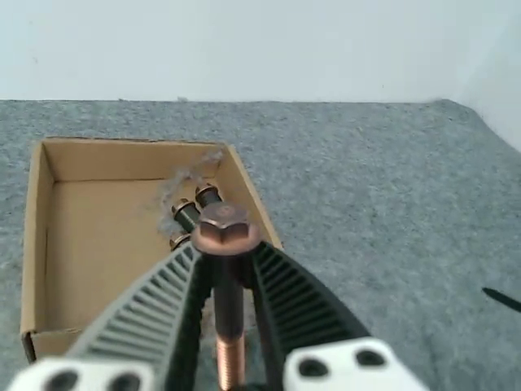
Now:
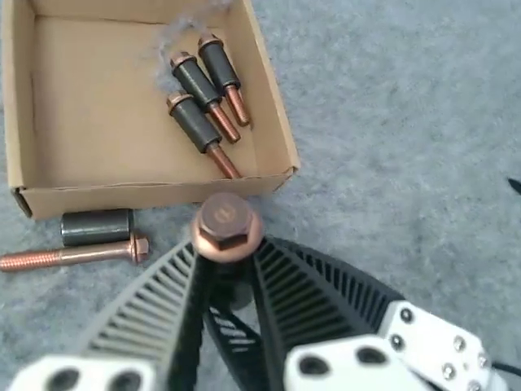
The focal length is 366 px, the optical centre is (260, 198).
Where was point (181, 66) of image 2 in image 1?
[181, 211]
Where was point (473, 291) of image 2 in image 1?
out of view
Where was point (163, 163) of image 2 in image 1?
hidden
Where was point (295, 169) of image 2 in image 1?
hidden
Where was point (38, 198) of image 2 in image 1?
[45, 341]
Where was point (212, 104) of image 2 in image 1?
hidden
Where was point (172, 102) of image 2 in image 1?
[175, 241]
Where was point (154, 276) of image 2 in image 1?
on the gripper
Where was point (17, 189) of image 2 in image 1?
[28, 333]
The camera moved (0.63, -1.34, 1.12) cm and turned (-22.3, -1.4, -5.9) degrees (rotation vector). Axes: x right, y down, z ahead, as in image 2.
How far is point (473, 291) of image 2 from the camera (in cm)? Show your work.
In image 1: out of view, so can't triangulate
Estimated depth: about 27.1 cm
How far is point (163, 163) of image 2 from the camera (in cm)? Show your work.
In image 1: hidden, so can't triangulate
Estimated depth: about 24.9 cm
